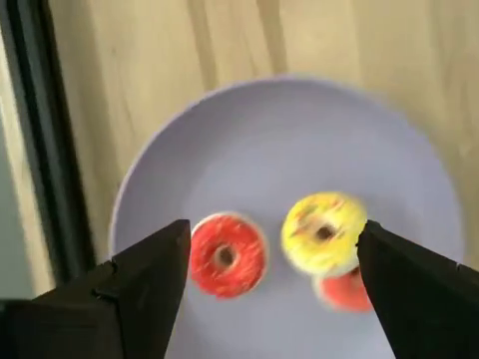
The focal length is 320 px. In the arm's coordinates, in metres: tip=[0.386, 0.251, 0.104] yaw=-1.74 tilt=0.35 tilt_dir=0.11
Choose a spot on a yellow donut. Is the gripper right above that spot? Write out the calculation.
Yellow donut: at (323, 231)
Spot straight below the gripper: (281, 212)
Gap right in the picture ≈ 0.023 m
Gap up in the picture ≈ -0.008 m
Picture right, in the arm's axes = (cos(yaw), sin(yaw)) = (cos(-1.74), sin(-1.74)) = (-0.168, -0.986)
Picture up, in the arm's axes = (-sin(yaw), cos(yaw)) = (0.986, -0.168)
Move = gap right × picture right + gap up × picture up = 0.023 × (-0.168, -0.986) + (-0.008) × (0.986, -0.168) = (-0.012, -0.021) m
Target = tip + move = (0.386, 0.251) + (-0.012, -0.021) = (0.374, 0.230) m
Distance to move = √((-0.012)² + (-0.021)²) = 0.024 m
Lined up (within 0.02 m)? 0.024 ≥ 0.02, so no
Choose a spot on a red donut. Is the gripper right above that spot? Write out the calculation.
Red donut: at (344, 290)
Spot straight below the gripper: (281, 212)
Gap right in the picture ≈ 0.034 m
Gap up in the picture ≈ -0.041 m
Picture right, in the arm's axes = (cos(yaw), sin(yaw)) = (cos(-1.74), sin(-1.74)) = (-0.168, -0.986)
Picture up, in the arm's axes = (-sin(yaw), cos(yaw)) = (0.986, -0.168)
Move = gap right × picture right + gap up × picture up = 0.034 × (-0.168, -0.986) + (-0.041) × (0.986, -0.168) = (-0.046, -0.027) m
Target = tip + move = (0.386, 0.251) + (-0.046, -0.027) = (0.340, 0.224) m
Distance to move = √((-0.046)² + (-0.027)²) = 0.053 m
Lined up (within 0.02 m)? 0.053 ≥ 0.02, so no
